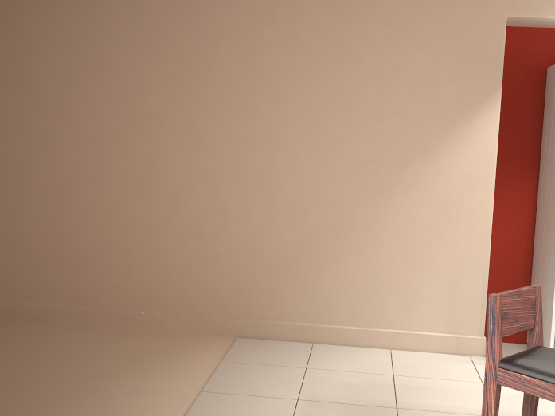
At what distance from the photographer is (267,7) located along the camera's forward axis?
5.40 m

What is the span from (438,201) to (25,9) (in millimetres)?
3600

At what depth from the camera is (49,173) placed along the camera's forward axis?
5.76m

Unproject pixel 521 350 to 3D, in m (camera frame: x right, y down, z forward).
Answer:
(1.95, 1.14, 5.62)

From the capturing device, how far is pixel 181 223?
223 inches

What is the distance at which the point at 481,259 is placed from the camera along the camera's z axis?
5.38 m

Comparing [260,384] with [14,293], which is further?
[14,293]

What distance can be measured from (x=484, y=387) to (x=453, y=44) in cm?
315

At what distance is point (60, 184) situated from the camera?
575 centimetres

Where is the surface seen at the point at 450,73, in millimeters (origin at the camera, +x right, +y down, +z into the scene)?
(1307, -1018, 5273)

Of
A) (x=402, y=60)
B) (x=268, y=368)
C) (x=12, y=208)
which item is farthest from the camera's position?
(x=12, y=208)

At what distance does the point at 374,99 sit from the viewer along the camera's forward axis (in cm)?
537

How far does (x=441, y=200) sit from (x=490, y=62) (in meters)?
1.11

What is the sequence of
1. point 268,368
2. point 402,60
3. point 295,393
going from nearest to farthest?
point 295,393
point 268,368
point 402,60

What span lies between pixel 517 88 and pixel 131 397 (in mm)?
3755

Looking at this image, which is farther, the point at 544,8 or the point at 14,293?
the point at 14,293

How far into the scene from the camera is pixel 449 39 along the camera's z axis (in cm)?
525

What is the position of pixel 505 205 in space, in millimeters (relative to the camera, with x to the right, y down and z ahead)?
(1868, -20, 5734)

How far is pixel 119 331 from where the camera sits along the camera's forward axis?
5.74 m

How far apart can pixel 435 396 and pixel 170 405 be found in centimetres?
167

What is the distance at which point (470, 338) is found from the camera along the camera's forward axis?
213 inches

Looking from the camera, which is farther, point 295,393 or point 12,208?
point 12,208

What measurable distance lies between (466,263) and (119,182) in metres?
2.80
